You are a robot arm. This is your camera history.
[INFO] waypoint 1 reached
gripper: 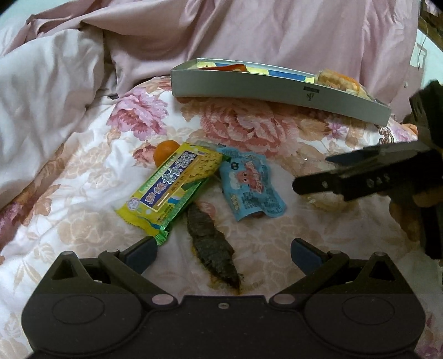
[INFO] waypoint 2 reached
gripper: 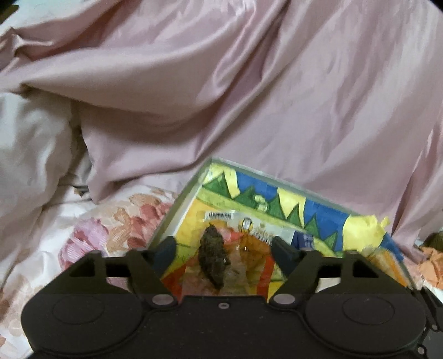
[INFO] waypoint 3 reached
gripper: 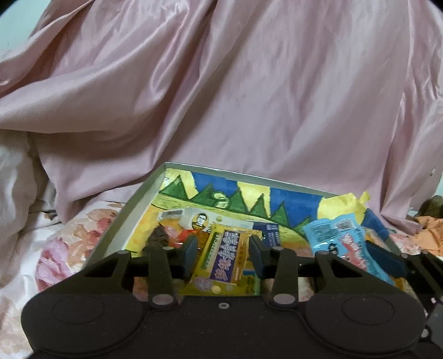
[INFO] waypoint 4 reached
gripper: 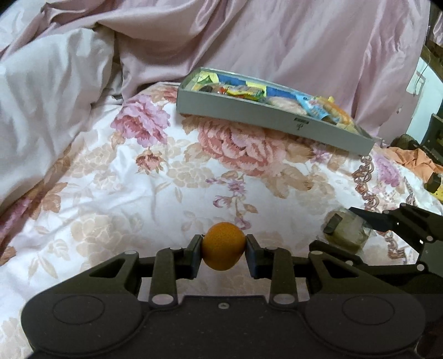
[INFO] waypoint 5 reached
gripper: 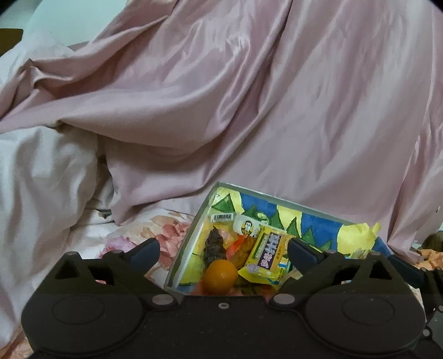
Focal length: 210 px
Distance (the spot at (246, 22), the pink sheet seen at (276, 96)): 7.0 inches.
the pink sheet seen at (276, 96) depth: 13.2 inches.
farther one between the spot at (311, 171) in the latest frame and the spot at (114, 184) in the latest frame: The spot at (311, 171) in the latest frame.
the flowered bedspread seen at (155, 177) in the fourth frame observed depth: 10.3 inches.
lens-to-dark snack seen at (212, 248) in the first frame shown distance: 5.9 inches.
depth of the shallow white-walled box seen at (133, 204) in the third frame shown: 8.7 inches.
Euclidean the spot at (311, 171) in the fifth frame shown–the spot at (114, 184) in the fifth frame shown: 16.1 inches.
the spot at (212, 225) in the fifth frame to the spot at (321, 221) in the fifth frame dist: 8.9 inches.
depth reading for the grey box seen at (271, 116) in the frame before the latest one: 10.8 inches.
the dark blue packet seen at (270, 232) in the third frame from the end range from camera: 9.8 inches.
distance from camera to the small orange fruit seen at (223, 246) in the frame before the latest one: 5.1 inches.
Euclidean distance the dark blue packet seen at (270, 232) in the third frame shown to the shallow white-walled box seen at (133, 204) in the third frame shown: 6.6 inches.
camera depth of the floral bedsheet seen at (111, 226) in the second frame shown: 7.5 inches.
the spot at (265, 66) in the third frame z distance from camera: 14.1 inches.
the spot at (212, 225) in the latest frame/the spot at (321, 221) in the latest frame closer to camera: The spot at (212, 225) in the latest frame.
